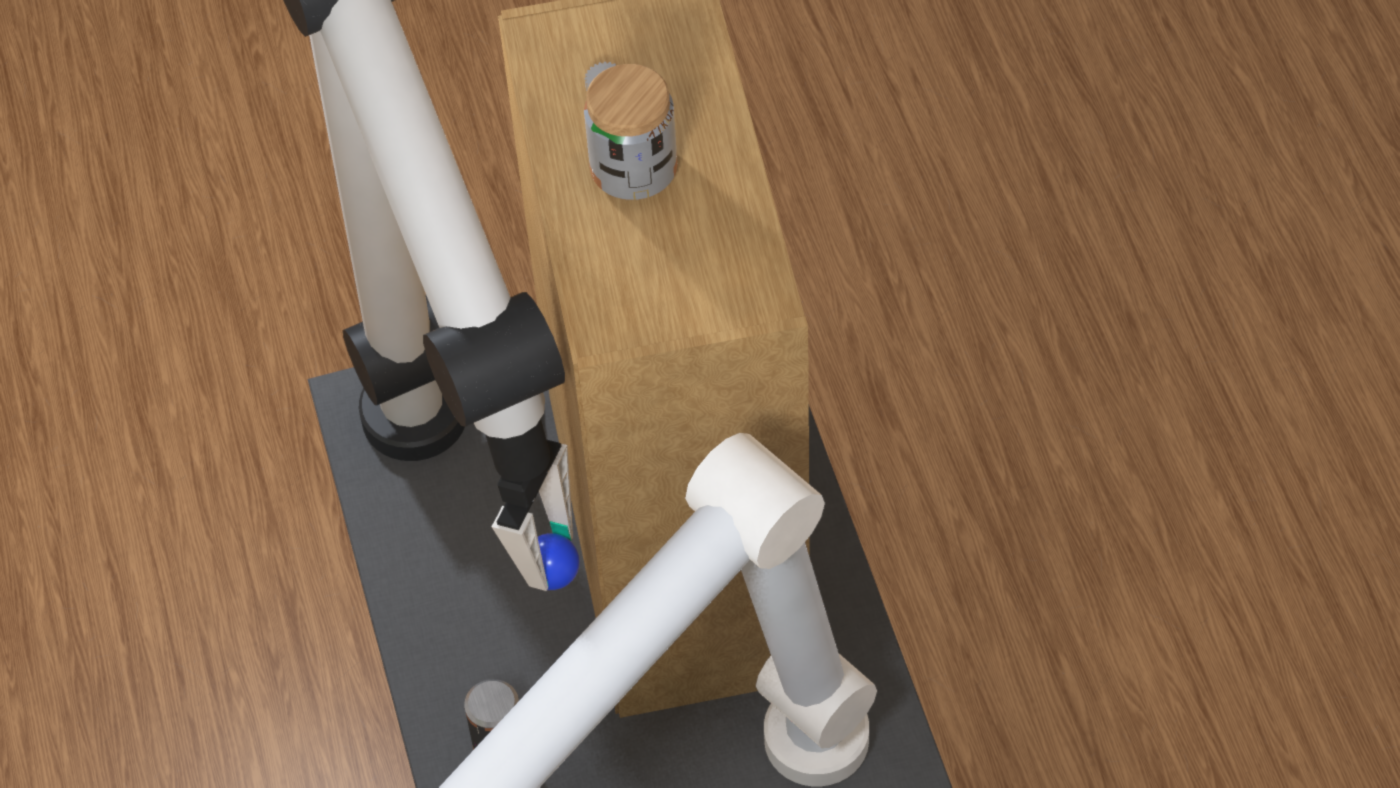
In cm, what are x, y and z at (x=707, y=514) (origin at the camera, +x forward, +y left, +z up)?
(256.5, -0.6, -10.1)

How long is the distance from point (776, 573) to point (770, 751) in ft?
1.42

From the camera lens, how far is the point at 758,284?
8.555ft

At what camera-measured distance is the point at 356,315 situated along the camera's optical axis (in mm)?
4459

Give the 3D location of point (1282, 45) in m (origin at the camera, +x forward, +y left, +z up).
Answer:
(4.682, -0.895, 0.535)

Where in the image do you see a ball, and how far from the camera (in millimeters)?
(558, 560), 2849 millimeters

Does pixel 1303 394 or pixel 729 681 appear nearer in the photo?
pixel 729 681

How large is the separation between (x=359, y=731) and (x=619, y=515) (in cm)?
140.6

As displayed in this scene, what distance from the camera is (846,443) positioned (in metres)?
4.31

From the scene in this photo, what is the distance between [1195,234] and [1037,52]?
0.41 m

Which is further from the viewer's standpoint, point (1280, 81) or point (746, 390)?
point (1280, 81)

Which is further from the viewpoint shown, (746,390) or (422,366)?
(422,366)

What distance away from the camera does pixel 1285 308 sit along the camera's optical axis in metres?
4.41

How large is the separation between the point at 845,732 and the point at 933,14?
78.65 inches

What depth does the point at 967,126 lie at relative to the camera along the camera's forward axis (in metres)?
4.62

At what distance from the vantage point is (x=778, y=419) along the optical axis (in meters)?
2.69

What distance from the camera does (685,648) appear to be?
3.00 meters

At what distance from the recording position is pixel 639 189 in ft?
8.67
